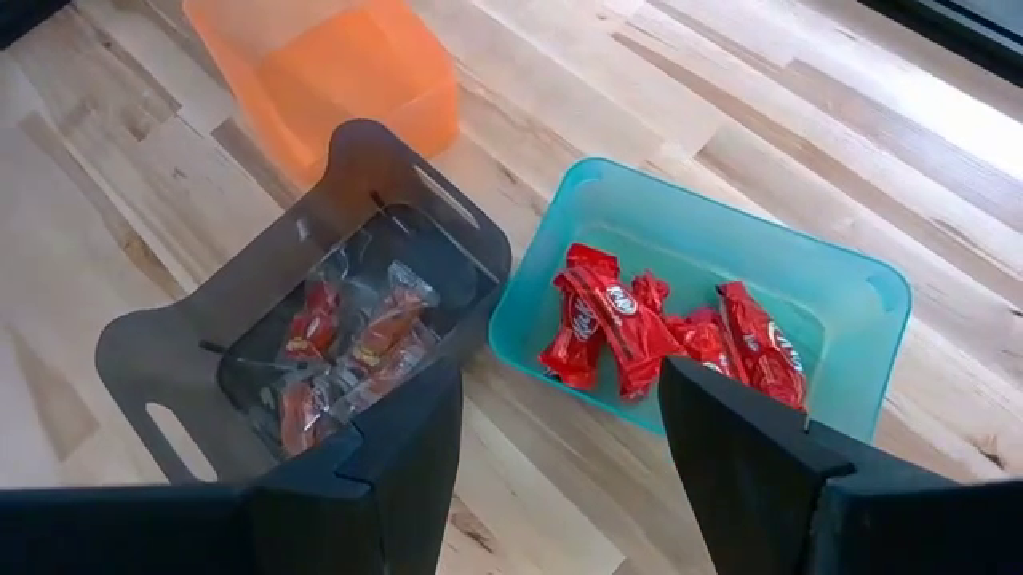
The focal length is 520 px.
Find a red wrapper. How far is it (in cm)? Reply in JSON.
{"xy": [769, 356], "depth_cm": 29.0}
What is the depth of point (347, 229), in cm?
35.6
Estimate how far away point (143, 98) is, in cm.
42.2
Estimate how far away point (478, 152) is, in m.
0.376
